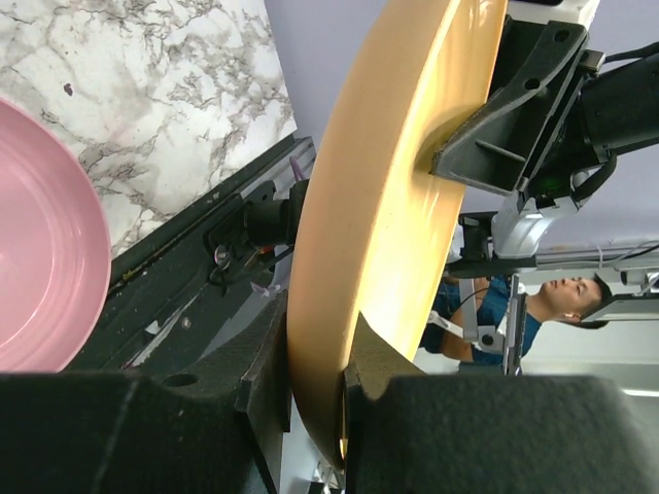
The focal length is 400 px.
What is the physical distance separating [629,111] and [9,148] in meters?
0.422

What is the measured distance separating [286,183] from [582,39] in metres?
0.529

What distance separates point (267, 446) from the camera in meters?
0.074

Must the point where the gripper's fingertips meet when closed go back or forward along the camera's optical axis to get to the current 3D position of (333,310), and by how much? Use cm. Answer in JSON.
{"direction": "back", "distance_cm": 6.2}

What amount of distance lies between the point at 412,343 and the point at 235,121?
44.0 cm

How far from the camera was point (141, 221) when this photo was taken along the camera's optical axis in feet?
1.280

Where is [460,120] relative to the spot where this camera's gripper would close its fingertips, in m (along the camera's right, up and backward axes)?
(0.076, 0.090, -0.070)

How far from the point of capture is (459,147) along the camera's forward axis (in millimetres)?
209

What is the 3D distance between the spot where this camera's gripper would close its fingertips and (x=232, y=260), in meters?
0.392

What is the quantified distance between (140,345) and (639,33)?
0.775 m

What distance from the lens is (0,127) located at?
0.261 m

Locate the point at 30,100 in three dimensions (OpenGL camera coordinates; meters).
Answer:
(-0.226, 0.113, -0.297)

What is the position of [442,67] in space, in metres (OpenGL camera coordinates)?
(0.048, 0.081, -0.176)

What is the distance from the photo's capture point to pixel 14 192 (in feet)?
0.906

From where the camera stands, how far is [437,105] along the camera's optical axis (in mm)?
194

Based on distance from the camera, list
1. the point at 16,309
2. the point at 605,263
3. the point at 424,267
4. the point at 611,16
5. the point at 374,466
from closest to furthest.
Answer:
the point at 374,466
the point at 424,267
the point at 16,309
the point at 611,16
the point at 605,263

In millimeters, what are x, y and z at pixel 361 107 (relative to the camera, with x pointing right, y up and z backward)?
(6, 30, -84)

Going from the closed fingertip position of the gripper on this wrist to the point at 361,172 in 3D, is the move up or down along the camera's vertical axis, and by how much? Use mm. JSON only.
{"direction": "up", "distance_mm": 35}

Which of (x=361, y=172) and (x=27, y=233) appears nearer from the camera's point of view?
(x=361, y=172)

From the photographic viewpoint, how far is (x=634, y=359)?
2.415m

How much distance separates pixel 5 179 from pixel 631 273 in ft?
2.878

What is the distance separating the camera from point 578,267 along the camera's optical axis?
744 millimetres

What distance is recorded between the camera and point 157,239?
0.414 m

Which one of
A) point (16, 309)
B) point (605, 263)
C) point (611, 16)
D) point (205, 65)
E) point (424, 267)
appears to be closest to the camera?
point (424, 267)

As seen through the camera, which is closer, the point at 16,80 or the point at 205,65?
the point at 16,80

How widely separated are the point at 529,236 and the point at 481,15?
1.289ft

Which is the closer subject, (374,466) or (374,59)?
(374,466)
